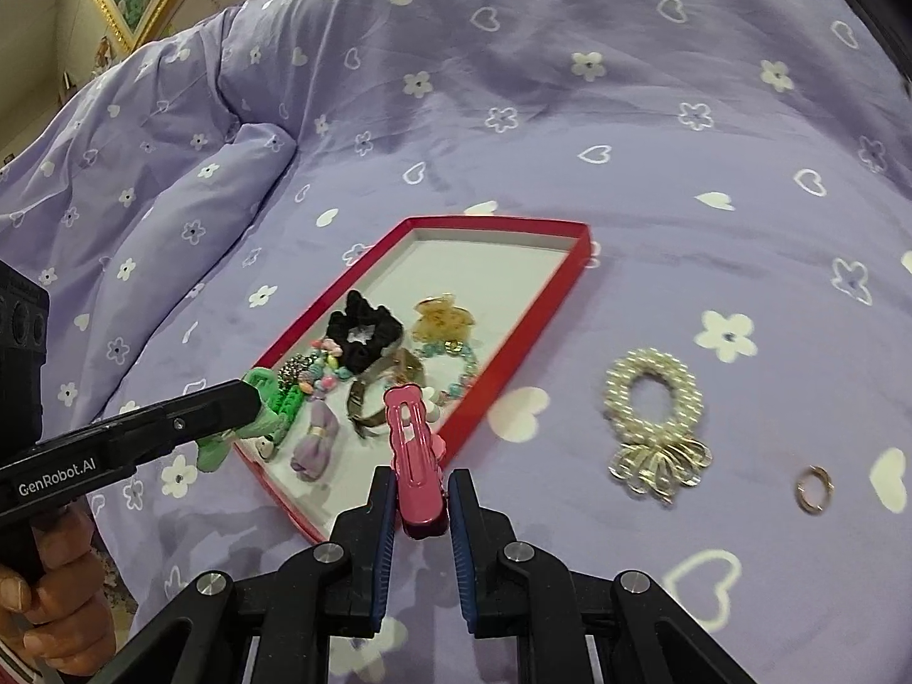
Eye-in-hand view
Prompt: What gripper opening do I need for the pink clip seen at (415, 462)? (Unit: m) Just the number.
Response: 0.015

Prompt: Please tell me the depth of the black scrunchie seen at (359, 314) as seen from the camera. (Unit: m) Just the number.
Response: 0.323

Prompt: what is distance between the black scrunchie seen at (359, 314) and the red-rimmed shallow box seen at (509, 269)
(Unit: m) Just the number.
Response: 0.133

